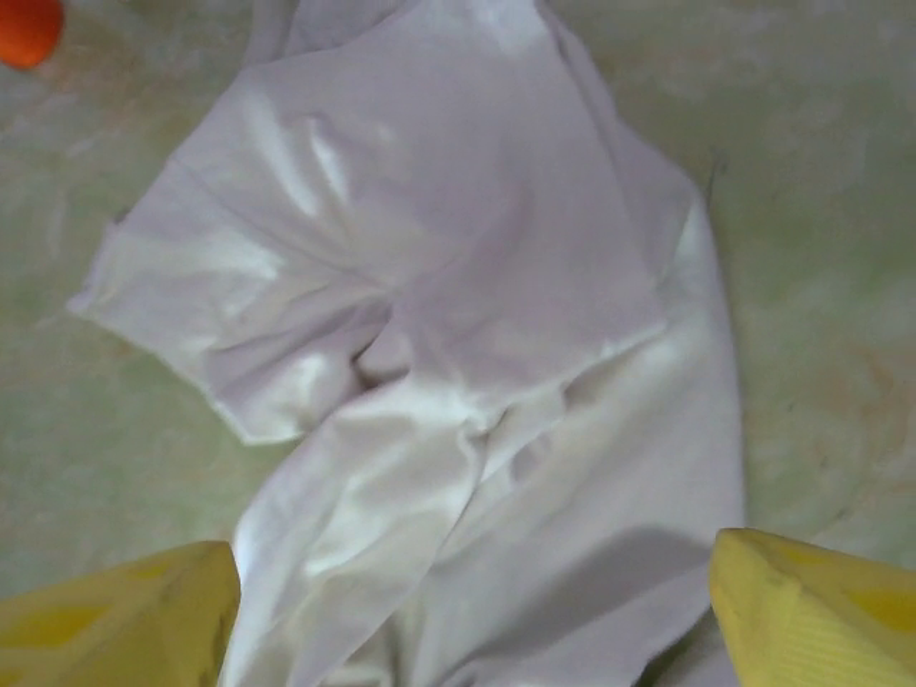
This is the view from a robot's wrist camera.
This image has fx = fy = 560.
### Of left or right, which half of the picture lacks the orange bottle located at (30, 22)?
Right.

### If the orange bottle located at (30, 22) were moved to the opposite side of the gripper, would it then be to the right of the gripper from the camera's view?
Yes.

